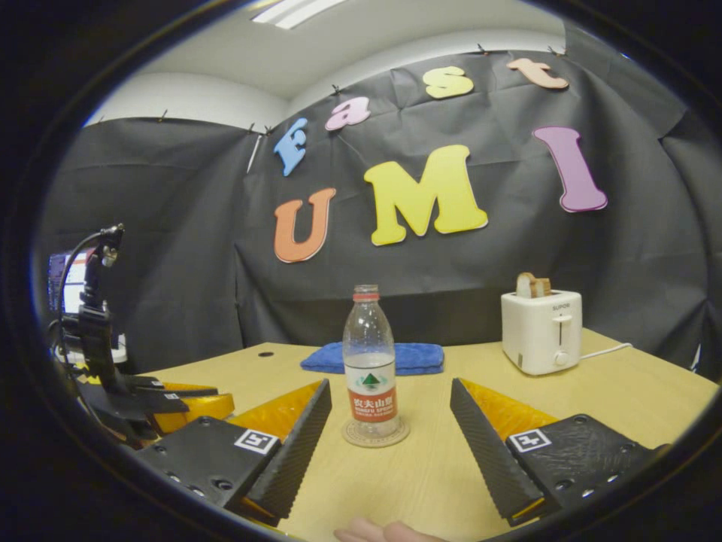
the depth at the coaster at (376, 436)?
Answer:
Its depth is about 240 millimeters.
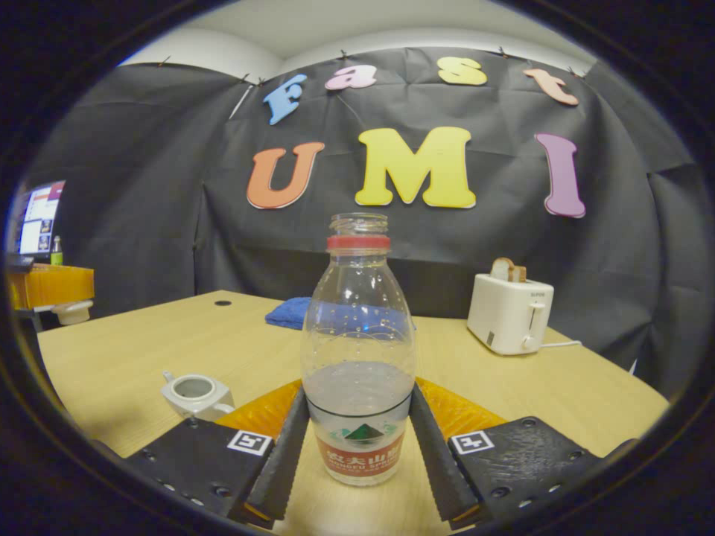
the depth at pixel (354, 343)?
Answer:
Its depth is about 100 millimeters.
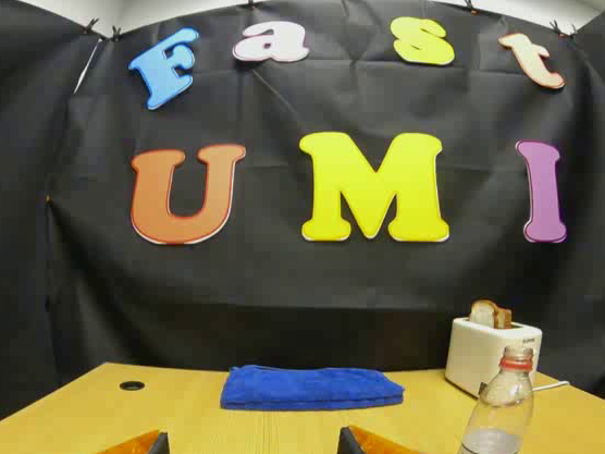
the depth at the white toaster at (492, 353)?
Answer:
Its depth is about 508 millimeters.
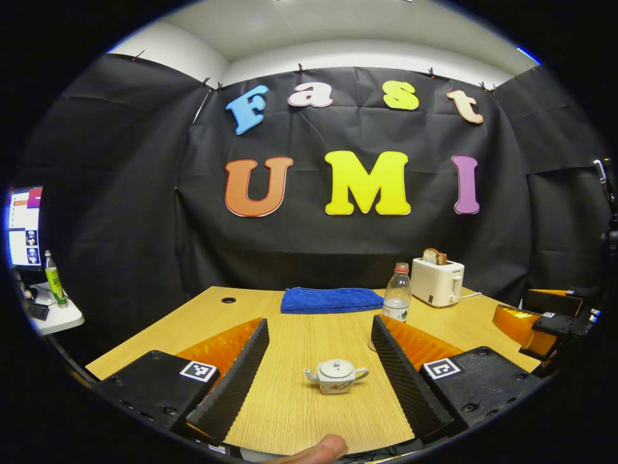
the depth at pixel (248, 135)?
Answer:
Its depth is about 844 millimeters.
